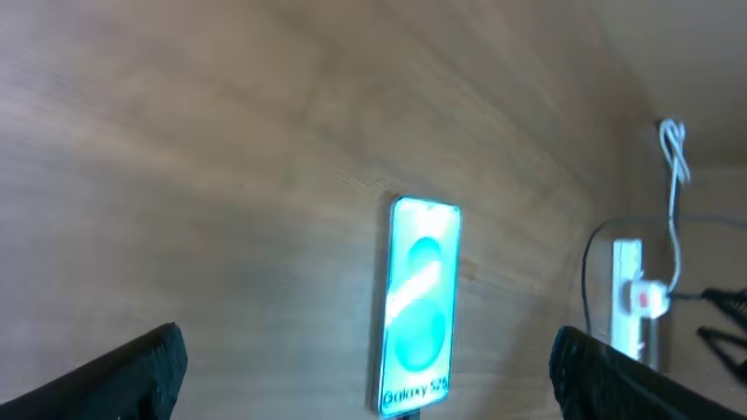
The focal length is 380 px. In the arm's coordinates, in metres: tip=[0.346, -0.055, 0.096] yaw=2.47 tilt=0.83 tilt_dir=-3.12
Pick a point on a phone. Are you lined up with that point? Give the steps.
Phone: pixel (426, 221)
Spot straight below the gripper: (218, 286)
Error right in the picture ~ 0.140 m
Error up in the picture ~ 0.033 m
Picture right, in the arm's axes = (cos(yaw), sin(yaw)) = (cos(2.47), sin(2.47)) = (-0.783, 0.622)
Picture up, in the arm's axes = (-sin(yaw), cos(yaw)) = (-0.622, -0.783)
Move = error right * picture right + error up * picture up = 0.140 * (-0.783, 0.622) + 0.033 * (-0.622, -0.783) = (-0.130, 0.061) m
New position = tip + move = (0.346, -0.055) + (-0.130, 0.061) = (0.216, 0.006) m
Length of the move = sqrt((-0.130)**2 + 0.061**2) = 0.144 m
Lined up (within 0.02 m)? 0.144 >= 0.02, so no
